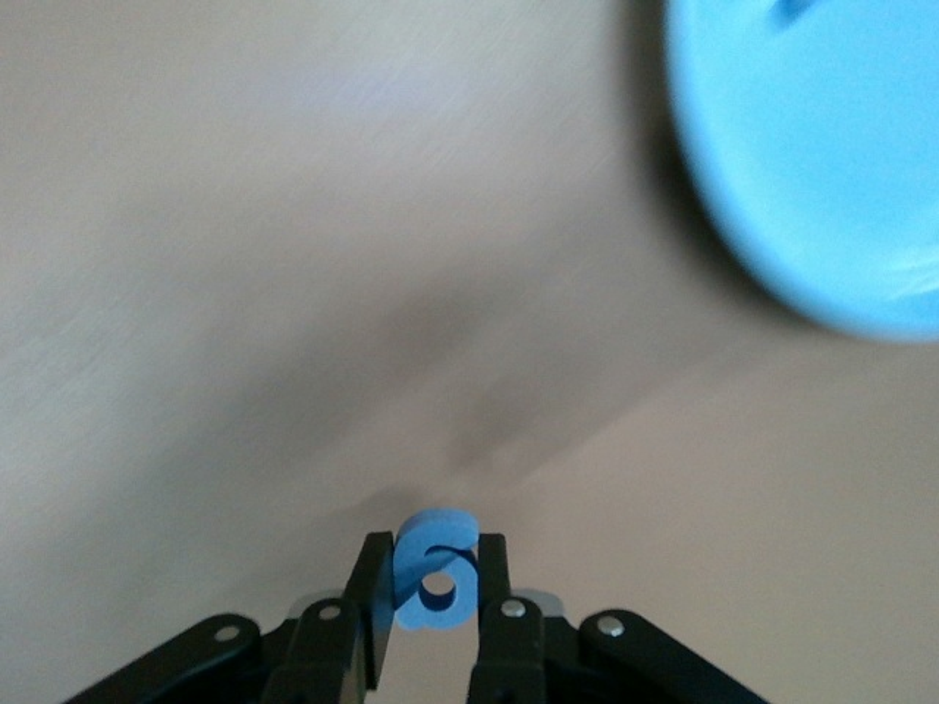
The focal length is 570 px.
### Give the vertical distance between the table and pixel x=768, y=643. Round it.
It's 0 centimeters up.

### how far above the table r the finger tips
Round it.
I'd estimate 4 centimeters.

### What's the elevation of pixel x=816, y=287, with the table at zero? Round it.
It's 2 centimeters up.

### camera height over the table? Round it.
It's 17 centimeters up.

